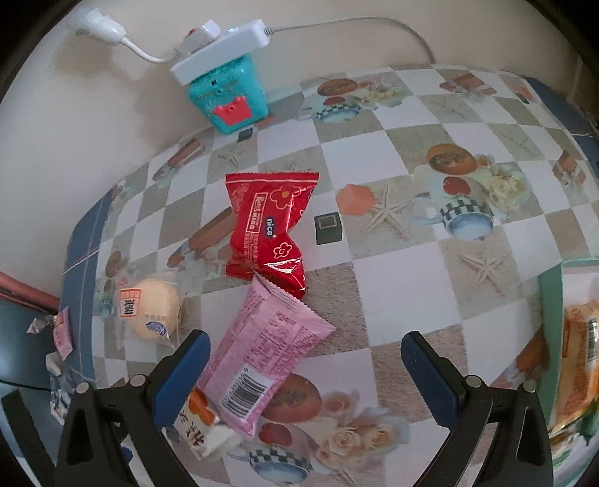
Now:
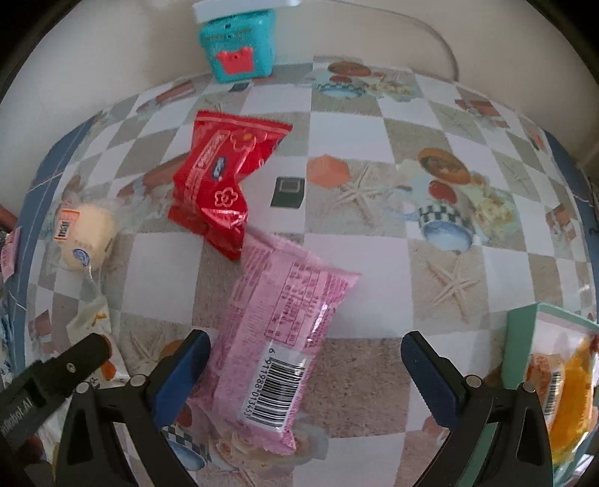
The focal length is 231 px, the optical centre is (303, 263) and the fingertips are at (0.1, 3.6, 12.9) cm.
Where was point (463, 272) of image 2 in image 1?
[491, 254]
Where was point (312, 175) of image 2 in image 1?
[343, 208]
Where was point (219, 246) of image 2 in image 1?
[285, 290]
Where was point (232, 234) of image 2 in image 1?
[295, 278]
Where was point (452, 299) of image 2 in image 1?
[487, 281]
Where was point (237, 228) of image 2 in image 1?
[298, 273]
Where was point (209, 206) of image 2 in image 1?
[270, 261]
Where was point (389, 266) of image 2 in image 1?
[428, 269]
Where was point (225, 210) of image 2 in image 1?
[284, 260]
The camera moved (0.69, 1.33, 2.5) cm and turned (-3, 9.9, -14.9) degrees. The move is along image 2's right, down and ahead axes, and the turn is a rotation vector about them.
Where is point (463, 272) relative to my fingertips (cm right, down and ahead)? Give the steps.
Match in image 1: (491, 254)
Lens distortion: too large to triangulate
Depth by eye ≈ 12.9 cm
Right of the camera ≈ 10.9 cm
Down from the camera ≈ 0.6 cm
Offset = (right, down, depth) - fingertips = (10.9, 0.6, 12.9) - (0.1, 3.6, 12.9) = (10.8, -3.0, 0.0) cm
Would the fingertips close on that exact spot? no
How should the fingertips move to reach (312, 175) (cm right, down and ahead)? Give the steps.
Match in image 1: (343, 208)
Lens distortion: too large to triangulate
Depth by eye ≈ 15.1 cm
Right of the camera ≈ 0.6 cm
Down from the camera ≈ -6.1 cm
Offset = (right, down, depth) - fingertips = (0.6, -6.1, 15.1) - (0.1, 3.6, 12.9) = (0.5, -9.7, 2.2) cm
Would the fingertips close on that exact spot? no
